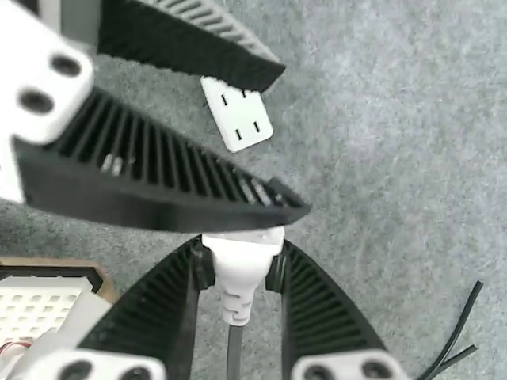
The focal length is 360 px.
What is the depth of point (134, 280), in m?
0.256
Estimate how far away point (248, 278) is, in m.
0.126
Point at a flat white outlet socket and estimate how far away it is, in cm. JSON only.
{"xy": [238, 119], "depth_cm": 23.5}
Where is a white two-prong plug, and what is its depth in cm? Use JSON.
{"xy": [238, 278], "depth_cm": 12.6}
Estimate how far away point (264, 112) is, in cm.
23.8
